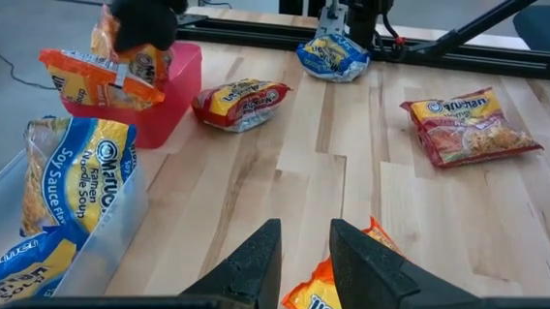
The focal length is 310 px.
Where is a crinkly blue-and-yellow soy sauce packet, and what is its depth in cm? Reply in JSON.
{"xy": [334, 58], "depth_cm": 53.5}
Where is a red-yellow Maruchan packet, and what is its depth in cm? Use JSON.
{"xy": [312, 300], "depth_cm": 26.4}
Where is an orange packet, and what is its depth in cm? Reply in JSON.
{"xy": [93, 80], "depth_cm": 34.2}
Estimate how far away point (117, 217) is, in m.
0.29
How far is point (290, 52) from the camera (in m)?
0.61
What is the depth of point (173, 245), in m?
0.32
